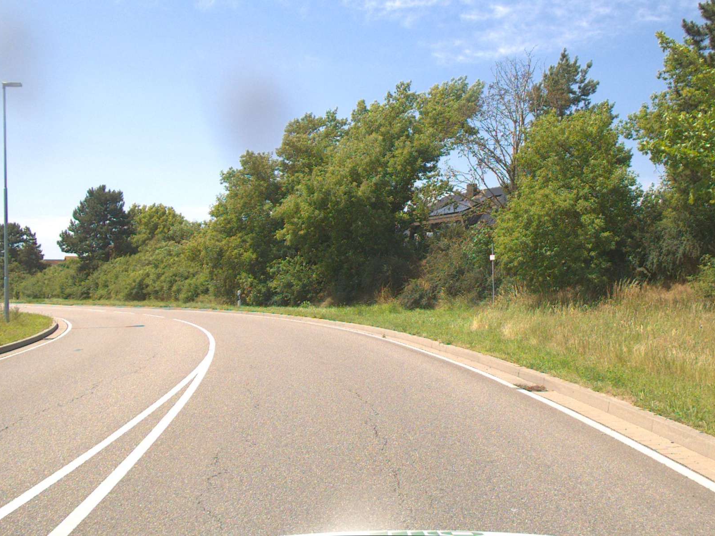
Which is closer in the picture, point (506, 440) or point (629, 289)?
point (506, 440)

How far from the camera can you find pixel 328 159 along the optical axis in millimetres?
41966

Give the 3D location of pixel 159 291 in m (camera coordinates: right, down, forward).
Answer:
(-16.29, 1.88, 60.33)

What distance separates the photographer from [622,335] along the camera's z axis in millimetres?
12520

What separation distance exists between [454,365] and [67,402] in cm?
607

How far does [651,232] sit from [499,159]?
8.29 m

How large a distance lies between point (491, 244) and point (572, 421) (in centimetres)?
2249

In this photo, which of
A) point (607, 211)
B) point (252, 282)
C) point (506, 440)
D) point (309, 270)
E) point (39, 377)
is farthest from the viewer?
point (252, 282)

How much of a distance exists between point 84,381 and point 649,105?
18846 mm

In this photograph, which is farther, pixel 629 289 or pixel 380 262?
pixel 380 262

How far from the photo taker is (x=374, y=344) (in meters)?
16.4

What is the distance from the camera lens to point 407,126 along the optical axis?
3923 cm

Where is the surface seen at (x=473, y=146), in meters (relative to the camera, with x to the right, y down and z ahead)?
(5.65, -5.66, 34.98)

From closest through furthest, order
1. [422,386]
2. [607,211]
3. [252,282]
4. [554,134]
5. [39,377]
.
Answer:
[422,386]
[39,377]
[554,134]
[607,211]
[252,282]

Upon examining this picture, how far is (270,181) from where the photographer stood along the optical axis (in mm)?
47230

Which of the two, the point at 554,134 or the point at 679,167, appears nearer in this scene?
the point at 679,167

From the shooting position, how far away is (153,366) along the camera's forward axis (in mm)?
12685

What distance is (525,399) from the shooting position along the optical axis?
867cm

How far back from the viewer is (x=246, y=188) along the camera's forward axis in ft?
169

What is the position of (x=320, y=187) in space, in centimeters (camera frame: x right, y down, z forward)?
(-187, -388, 3657)

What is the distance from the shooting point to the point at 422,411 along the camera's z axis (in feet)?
26.2

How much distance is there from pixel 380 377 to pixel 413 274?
1003 inches

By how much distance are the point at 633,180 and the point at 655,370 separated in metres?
17.9
